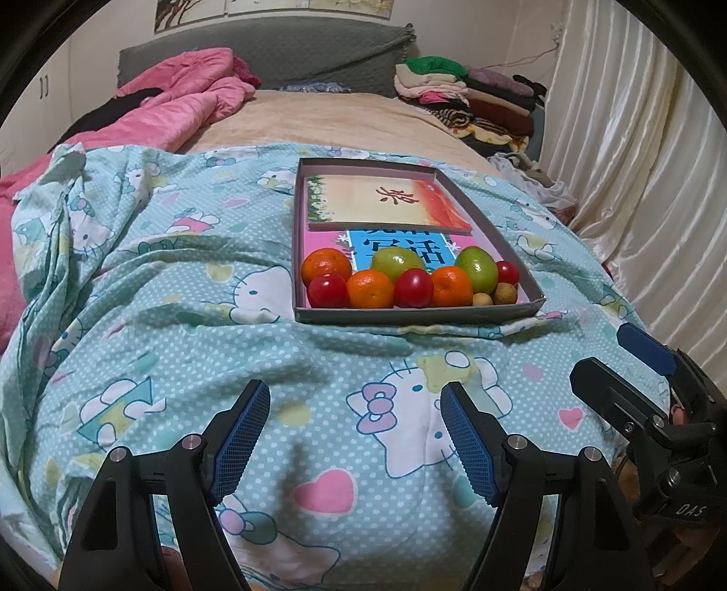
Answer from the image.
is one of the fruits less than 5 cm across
Yes.
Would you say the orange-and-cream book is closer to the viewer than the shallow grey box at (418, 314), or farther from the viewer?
Farther.
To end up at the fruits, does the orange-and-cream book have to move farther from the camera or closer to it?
Closer.
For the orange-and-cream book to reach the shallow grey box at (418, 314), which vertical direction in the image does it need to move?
Down.
